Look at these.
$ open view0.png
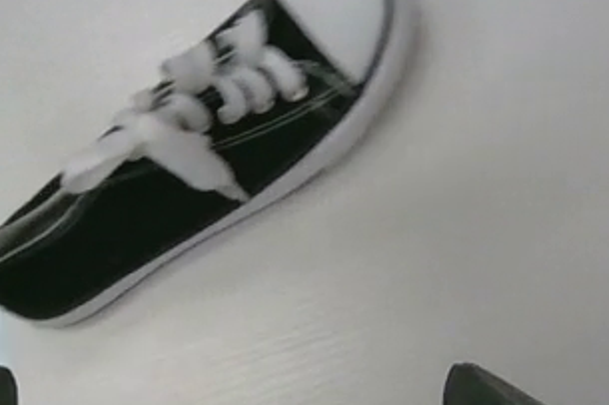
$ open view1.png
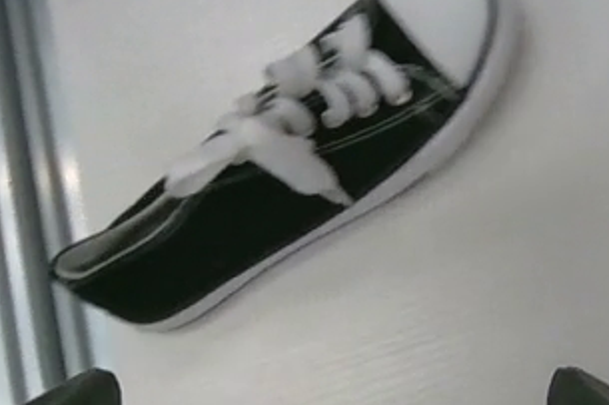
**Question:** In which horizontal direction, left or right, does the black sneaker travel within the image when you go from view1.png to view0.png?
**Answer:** Left

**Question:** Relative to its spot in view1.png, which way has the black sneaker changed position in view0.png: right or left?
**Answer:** Left

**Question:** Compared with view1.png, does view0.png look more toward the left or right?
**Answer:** Right

